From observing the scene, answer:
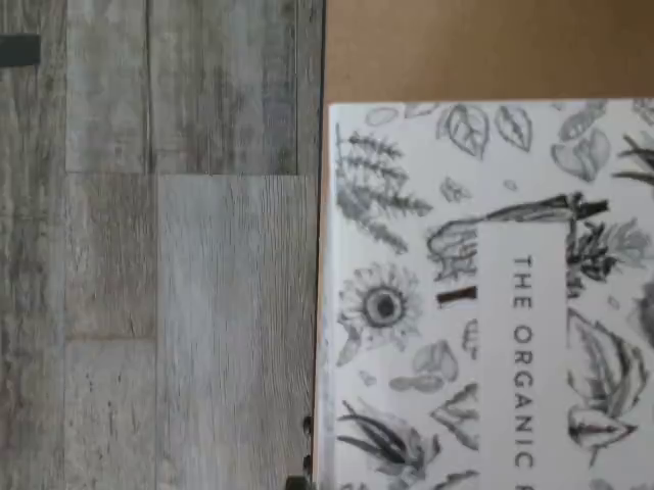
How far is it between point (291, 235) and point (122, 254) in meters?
0.100

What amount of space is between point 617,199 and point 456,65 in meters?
0.196

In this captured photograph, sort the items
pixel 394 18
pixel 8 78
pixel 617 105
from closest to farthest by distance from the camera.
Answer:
1. pixel 617 105
2. pixel 394 18
3. pixel 8 78

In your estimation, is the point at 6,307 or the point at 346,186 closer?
the point at 346,186

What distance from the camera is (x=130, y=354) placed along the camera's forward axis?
1.190 feet

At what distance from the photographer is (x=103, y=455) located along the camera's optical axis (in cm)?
36.3

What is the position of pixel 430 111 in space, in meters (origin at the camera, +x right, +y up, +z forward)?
(0.016, 0.025, 0.106)

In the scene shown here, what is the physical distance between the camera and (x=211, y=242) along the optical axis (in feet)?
1.189

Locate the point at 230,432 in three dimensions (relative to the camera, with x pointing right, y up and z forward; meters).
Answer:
(-0.062, -0.104, 0.364)

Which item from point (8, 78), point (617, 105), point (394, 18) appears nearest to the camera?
point (617, 105)

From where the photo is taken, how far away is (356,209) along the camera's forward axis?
0.350ft

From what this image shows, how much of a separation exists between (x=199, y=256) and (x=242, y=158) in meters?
0.063

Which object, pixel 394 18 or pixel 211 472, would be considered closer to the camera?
pixel 394 18

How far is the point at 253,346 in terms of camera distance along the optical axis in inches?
14.30

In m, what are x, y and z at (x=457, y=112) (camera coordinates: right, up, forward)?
(0.021, 0.025, 0.106)

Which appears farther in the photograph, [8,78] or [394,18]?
[8,78]

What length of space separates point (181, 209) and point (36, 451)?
0.165 meters

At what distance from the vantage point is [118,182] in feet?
1.186

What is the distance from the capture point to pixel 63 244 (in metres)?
0.362

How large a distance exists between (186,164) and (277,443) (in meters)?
0.172

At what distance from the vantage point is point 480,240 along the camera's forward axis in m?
0.105

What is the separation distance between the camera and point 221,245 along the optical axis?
0.362 m

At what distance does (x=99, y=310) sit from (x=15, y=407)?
7.5 centimetres
